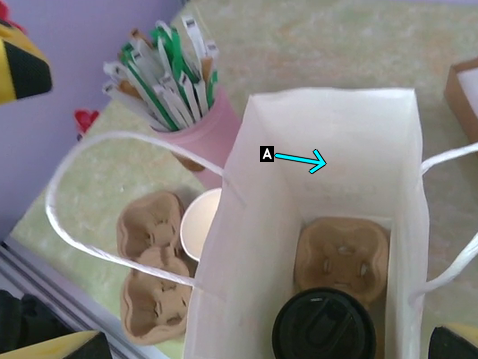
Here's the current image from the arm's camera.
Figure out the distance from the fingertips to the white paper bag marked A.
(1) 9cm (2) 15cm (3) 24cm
(3)
